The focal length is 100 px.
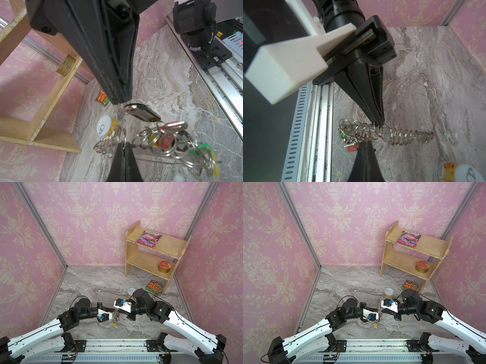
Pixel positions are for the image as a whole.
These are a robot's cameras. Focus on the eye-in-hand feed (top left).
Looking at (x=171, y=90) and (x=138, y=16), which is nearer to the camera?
(x=138, y=16)

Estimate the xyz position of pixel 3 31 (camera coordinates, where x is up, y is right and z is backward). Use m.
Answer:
(0.165, -0.350, -0.312)

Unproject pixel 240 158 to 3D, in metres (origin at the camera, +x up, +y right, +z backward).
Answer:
(-0.115, 0.220, -0.183)

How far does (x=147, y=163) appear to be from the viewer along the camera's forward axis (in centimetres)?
28.4

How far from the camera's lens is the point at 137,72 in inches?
19.54

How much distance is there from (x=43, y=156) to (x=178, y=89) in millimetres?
687

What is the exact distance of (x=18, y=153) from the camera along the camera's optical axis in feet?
1.551

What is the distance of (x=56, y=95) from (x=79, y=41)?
1.398 feet

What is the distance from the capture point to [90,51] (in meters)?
0.066

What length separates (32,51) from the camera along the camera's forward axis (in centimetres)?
67.3

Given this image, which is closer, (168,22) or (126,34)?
(126,34)

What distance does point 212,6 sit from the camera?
0.225 meters

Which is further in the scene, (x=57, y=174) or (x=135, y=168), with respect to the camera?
(x=57, y=174)

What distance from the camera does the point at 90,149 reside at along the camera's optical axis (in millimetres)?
465

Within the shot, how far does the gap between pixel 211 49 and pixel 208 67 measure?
0.172 ft

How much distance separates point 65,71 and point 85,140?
0.324 meters

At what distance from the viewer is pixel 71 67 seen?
47.4cm
